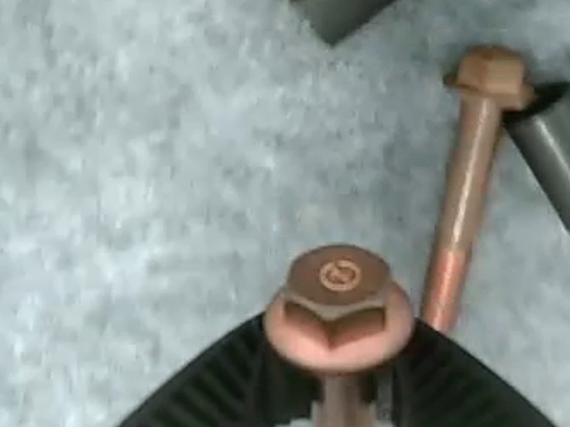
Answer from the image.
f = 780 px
- Determine whether the copper bolt at [335, 299] is positioned at a distance of less than 5 centimetres from the camera. Reply YES or NO.
- NO
- Determine whether the spot at [435, 355] is positioned at a distance of less than 7 centimetres from the camera. Reply YES or NO.
- NO
- Determine whether the spot at [124, 378] is positioned at a distance of less than 36 centimetres from the camera. Reply YES or NO.
- YES
- Determine whether the spot at [371, 318] is positioned at a distance of less than 27 centimetres from the camera. Reply YES or NO.
- YES
